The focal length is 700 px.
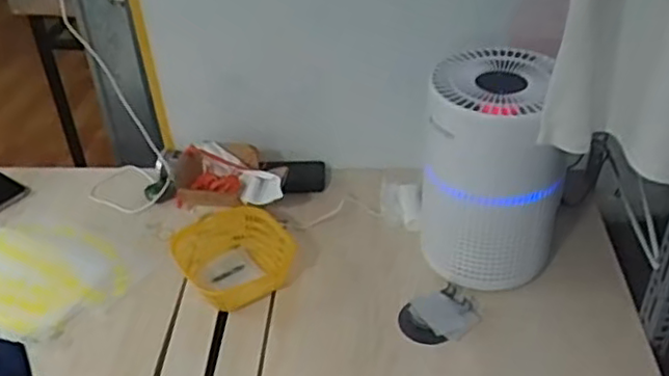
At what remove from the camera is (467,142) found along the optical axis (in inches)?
34.34

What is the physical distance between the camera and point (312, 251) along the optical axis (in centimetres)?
108.5

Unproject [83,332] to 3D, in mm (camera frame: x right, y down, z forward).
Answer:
(-358, 207, 993)

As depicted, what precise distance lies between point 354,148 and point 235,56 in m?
0.472

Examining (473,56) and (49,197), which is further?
(49,197)

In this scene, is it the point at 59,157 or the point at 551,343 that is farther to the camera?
the point at 59,157

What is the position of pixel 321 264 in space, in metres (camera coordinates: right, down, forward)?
(-0.020, 0.117, 1.070)

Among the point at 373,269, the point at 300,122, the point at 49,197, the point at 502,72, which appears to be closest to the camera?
the point at 502,72

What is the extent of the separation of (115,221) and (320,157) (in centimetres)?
58.8

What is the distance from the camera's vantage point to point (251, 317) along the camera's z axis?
1.004m

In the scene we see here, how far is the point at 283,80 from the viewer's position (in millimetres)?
1360

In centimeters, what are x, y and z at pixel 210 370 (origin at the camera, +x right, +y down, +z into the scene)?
(-17.2, 25.2, 96.4)

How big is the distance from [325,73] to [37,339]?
683mm

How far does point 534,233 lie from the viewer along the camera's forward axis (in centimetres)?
108.8

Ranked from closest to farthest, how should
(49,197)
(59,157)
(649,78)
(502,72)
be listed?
(649,78)
(502,72)
(49,197)
(59,157)

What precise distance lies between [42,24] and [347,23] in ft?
4.153

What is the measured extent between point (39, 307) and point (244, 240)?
0.316 m

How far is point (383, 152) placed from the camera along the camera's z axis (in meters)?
1.636

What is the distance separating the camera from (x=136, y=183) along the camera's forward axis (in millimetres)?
1271

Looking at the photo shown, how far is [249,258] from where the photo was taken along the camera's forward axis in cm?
109.7

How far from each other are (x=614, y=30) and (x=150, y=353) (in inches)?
28.04

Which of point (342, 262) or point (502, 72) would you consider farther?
point (342, 262)

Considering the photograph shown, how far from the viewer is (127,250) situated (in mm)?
1140
